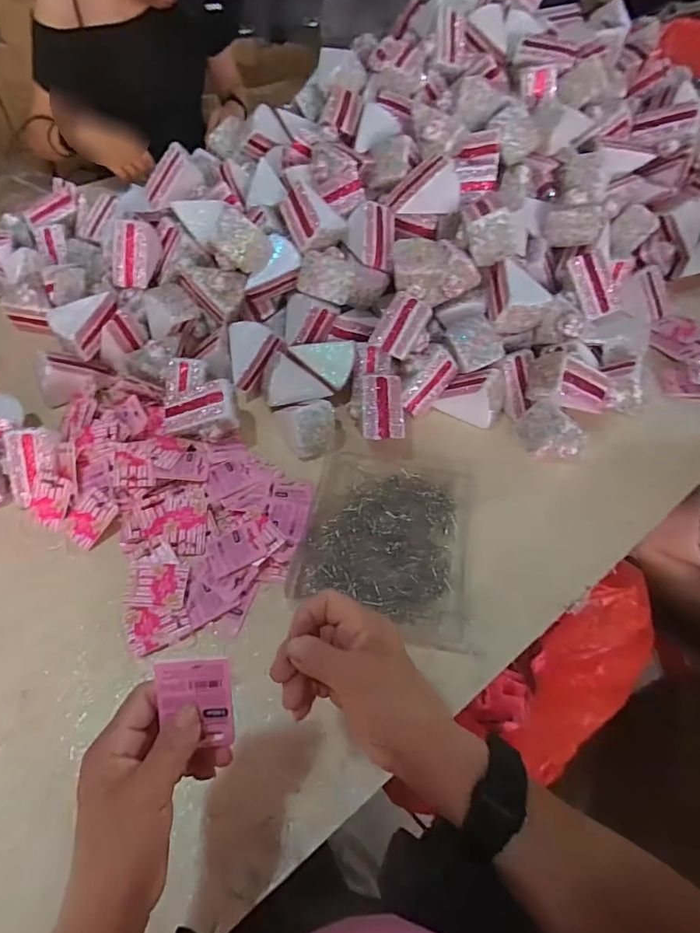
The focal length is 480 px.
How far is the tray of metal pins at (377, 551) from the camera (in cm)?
54.2
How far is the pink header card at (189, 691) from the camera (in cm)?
30.3
